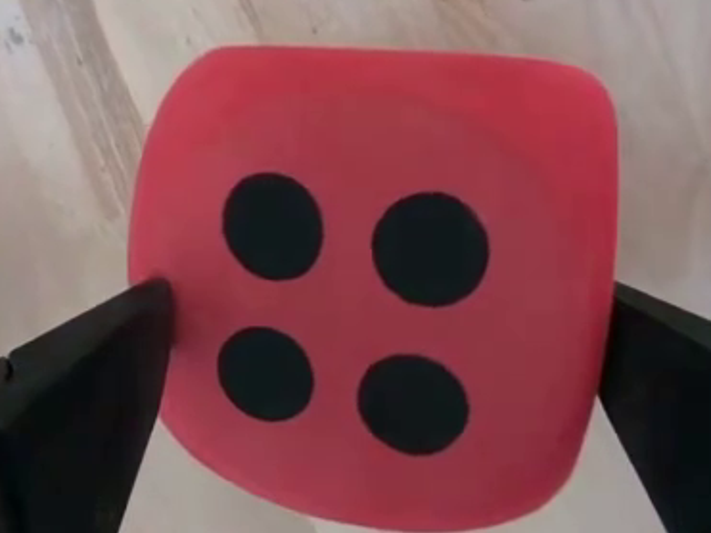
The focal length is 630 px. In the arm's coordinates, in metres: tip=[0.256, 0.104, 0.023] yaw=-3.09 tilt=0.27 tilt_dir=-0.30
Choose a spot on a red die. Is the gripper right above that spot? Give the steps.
Red die: at (372, 282)
Going straight down, the gripper lands at: (374, 307)
Error right in the image ≈ 0.003 m
Error up in the image ≈ 0.011 m
Image right, in the arm's axes = (cos(yaw), sin(yaw)) = (cos(-3.09), sin(-3.09)) = (-0.999, -0.052)
Image up, in the arm's axes = (-sin(yaw), cos(yaw)) = (0.052, -0.999)
Move = error right × image right + error up × image up = 0.003 × (-0.999, -0.052) + 0.011 × (0.052, -0.999) = (-0.002, -0.011) m
Goal = tip + move = (0.256, 0.104) + (-0.002, -0.011) = (0.254, 0.093) m
Distance to move = √((-0.002)² + (-0.011)²) = 0.011 m
Lined up (within 0.02 m)? 0.011 < 0.02, so yes
